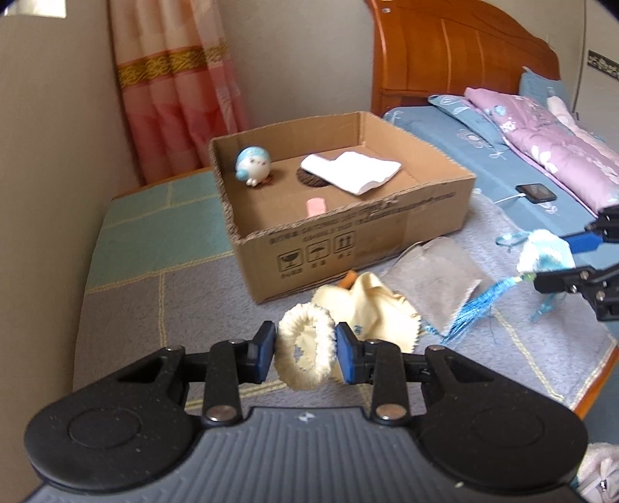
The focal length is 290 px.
Seen from the camera, the point at 104,64 lies at a depth of 41 cm.
The estimated depth of the point at 260,88 from the camera is 99 cm.
The estimated depth of the point at 108,220 from the camera is 36 cm.
A string stretched from the point at 260,88 to the point at 108,220 would measure 90 cm.
The point at 452,78 is at a depth of 100 cm.
The depth of the point at 455,113 exceeds that of the point at 70,237 by 66 cm.
